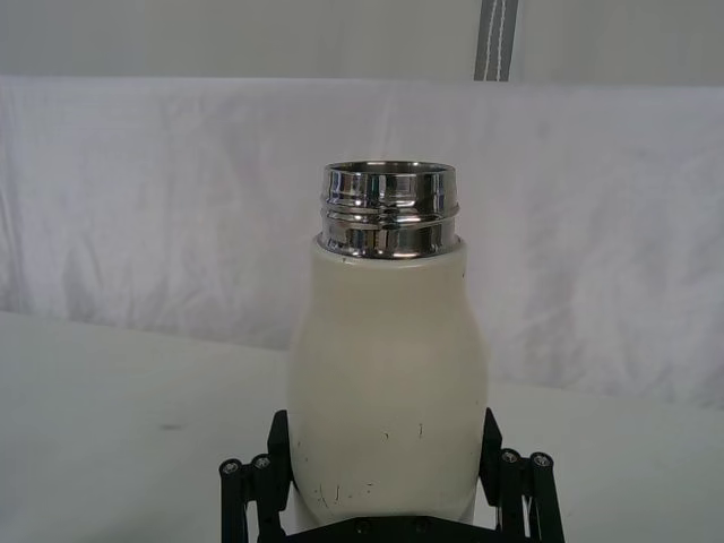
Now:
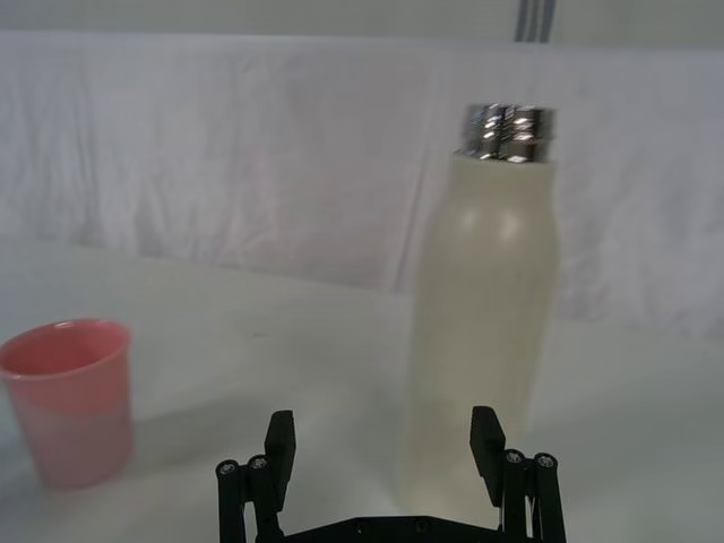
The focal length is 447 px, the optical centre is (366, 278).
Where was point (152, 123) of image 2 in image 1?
[79, 173]
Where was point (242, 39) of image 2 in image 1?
[174, 82]
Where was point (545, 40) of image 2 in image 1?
[506, 77]
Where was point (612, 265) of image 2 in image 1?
[587, 321]
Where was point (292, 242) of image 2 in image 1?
[235, 300]
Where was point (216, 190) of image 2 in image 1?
[151, 245]
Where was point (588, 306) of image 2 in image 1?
[564, 366]
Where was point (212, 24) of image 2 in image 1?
[159, 67]
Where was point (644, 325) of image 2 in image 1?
[627, 386]
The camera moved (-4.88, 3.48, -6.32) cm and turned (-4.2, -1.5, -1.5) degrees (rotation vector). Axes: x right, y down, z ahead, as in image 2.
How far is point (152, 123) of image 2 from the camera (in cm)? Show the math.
Same point in image 1: (79, 173)
Lens distortion: small
Corrected for the turn = (79, 173) rotated by (4.2, 1.5, 1.5) degrees = (93, 132)
Shift in x = 93 - 152 = -59 px
Pixels from centre = 93 - 366 = -273 px
Depth = (focal length × move right - pixels from centre × move ahead) / shift = (447 × (-4.88) - (-273) × (-6.32)) / (-59) = (-2181.36 - 1725.36) / (-59) = -3906.72 / (-59) = 66.2 cm
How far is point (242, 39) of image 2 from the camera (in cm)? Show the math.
Same point in image 1: (174, 82)
Lens distortion: small
Corrected for the turn = (174, 82) rotated by (4.2, 1.5, 1.5) degrees = (187, 39)
Shift in x = 187 - 242 = -55 px
Pixels from centre = 187 - 366 = -179 px
Depth = (focal length × move right - pixels from centre × move ahead) / shift = (447 × (-4.88) - (-179) × (-6.32)) / (-55) = (-2181.36 - 1131.28) / (-55) = -3312.64 / (-55) = 60.2 cm
